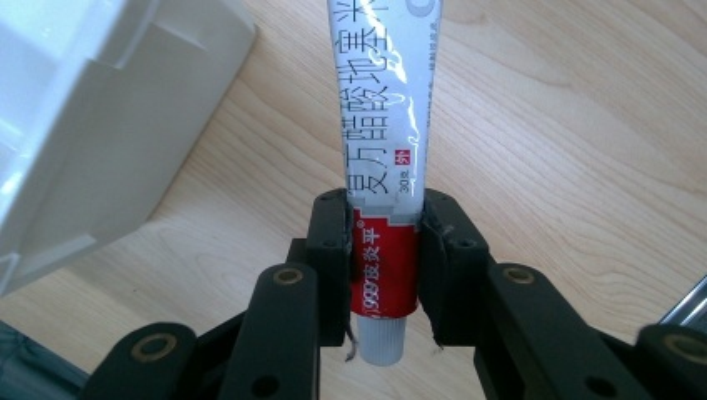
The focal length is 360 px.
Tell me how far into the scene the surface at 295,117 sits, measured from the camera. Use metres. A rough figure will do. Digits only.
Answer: 0.22
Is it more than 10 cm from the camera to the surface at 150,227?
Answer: Yes
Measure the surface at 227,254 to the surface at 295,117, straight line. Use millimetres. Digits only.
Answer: 100
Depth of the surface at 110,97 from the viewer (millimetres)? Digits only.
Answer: 118
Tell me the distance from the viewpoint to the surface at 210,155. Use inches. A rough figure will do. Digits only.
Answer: 9
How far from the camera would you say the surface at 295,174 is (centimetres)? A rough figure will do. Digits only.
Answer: 23
